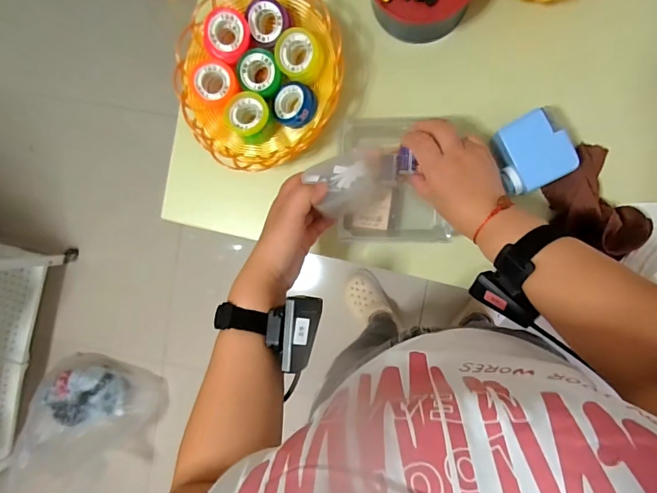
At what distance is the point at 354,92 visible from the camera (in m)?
0.535

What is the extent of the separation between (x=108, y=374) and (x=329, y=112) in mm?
1341

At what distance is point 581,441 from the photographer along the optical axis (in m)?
0.178

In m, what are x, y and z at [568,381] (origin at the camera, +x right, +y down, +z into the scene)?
(0.131, 0.074, 0.220)

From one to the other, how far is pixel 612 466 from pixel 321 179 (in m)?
0.326

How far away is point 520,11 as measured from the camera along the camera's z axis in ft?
1.562

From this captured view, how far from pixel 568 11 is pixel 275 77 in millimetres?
336

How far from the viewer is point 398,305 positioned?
129.7cm

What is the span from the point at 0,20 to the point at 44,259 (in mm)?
865

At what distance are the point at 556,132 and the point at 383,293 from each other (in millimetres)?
863

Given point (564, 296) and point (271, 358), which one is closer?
point (564, 296)

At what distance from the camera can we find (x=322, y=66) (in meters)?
0.491

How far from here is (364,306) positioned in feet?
4.102

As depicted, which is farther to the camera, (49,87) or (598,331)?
(49,87)

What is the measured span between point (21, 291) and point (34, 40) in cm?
91.1

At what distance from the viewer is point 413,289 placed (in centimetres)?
129.8

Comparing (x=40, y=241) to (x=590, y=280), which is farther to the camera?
(x=40, y=241)

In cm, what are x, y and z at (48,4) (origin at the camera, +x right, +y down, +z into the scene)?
(-98.5, -85.0, 154.2)

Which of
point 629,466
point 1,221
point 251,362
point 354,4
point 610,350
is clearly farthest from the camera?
point 1,221

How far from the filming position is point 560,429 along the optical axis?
0.611 feet

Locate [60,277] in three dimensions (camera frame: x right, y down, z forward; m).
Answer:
(-0.936, 0.110, 1.486)

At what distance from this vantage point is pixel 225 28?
0.485 metres

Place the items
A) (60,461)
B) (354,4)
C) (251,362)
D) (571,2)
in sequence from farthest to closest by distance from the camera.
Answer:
(60,461) → (354,4) → (571,2) → (251,362)
